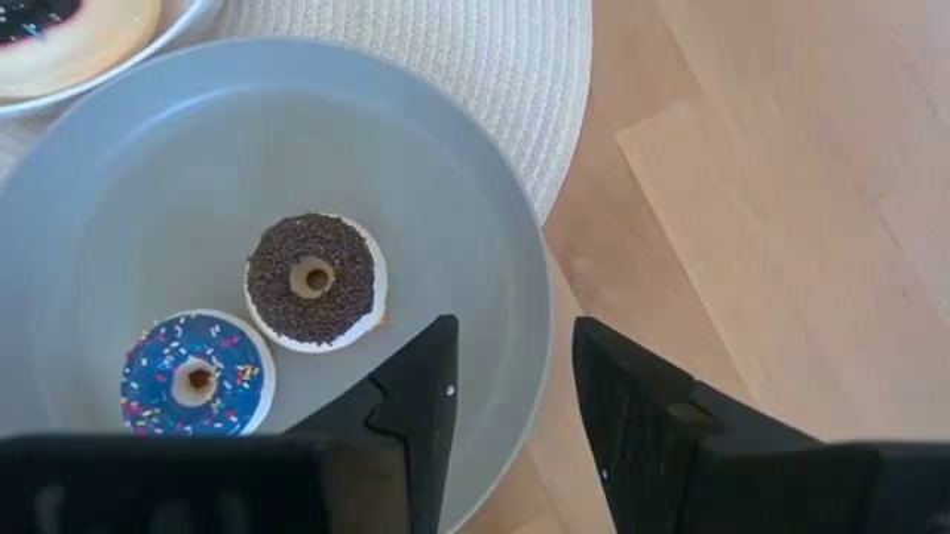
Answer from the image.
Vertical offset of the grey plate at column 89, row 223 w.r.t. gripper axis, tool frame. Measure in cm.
0.8 up
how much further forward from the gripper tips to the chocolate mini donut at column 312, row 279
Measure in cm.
6.2
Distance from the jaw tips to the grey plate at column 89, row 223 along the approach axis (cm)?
7.4
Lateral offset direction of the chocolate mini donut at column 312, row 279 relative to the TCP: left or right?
left
